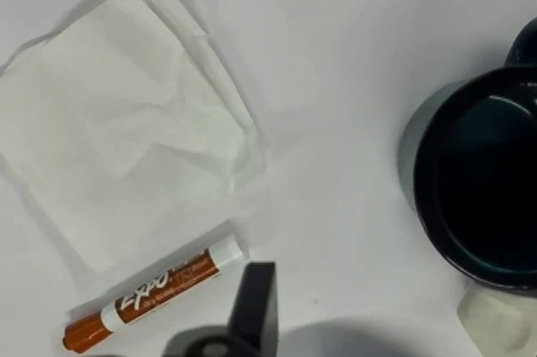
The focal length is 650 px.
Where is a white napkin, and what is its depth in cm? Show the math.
Location: (111, 117)
Edge pixels: (25, 188), (219, 62)
Size in the image = sqrt((219 - 25)**2 + (188 - 62)**2) = 231 px
Physical size ~ 13.3 cm
Depth = focal length * physical size / size in the image = 650 * 13.3 / 231 = 37.4 cm
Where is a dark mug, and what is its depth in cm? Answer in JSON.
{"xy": [518, 149], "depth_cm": 37.8}
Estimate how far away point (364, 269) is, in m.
0.392
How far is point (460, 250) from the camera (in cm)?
29.8
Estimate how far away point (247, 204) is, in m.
0.382
